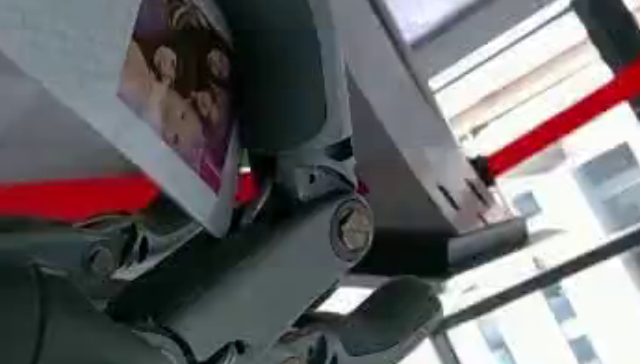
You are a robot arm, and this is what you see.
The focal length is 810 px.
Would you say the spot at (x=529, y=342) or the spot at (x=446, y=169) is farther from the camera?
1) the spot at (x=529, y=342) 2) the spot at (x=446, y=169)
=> 1
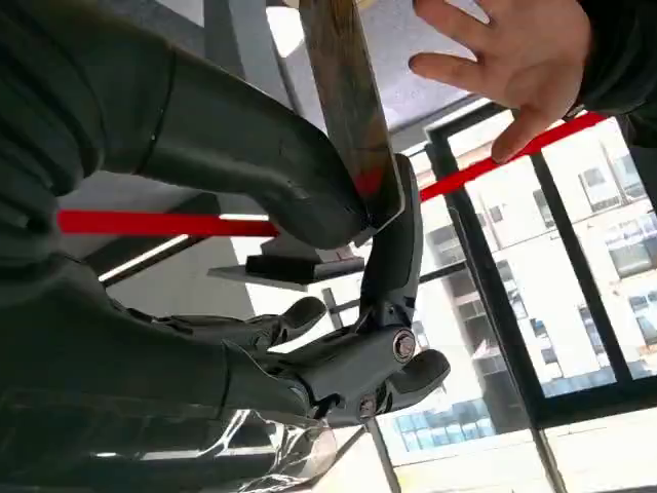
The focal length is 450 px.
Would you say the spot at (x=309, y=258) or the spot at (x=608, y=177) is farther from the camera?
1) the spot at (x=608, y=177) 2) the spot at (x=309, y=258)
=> 1
